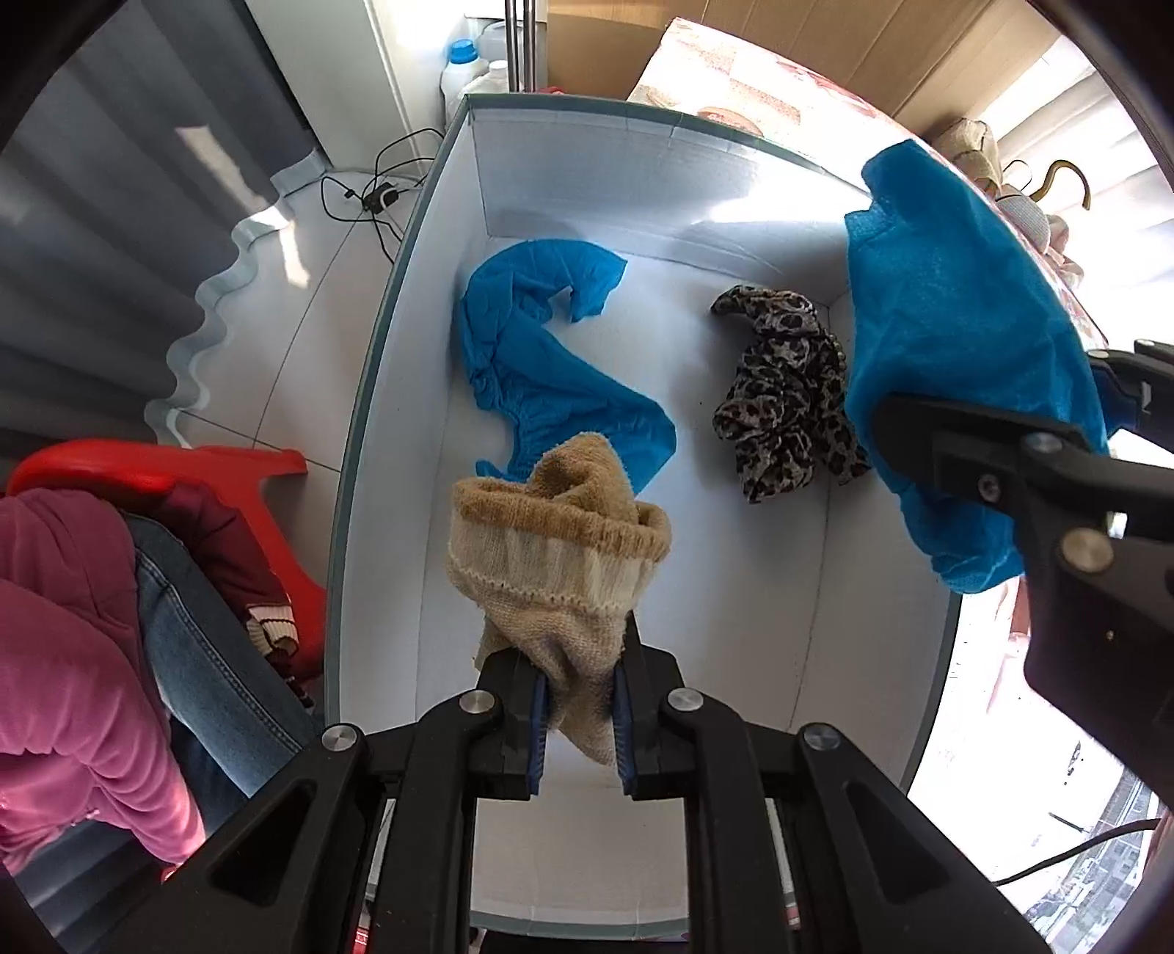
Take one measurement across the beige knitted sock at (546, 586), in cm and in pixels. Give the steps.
Actual span ≈ 4.3 cm
Edges: (446, 561), (633, 608)
Apparent span = sqrt((633 - 446)^2 + (608 - 561)^2) = 193 px
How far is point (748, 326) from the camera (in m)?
0.210
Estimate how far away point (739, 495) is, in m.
0.206
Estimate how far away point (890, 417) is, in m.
0.079
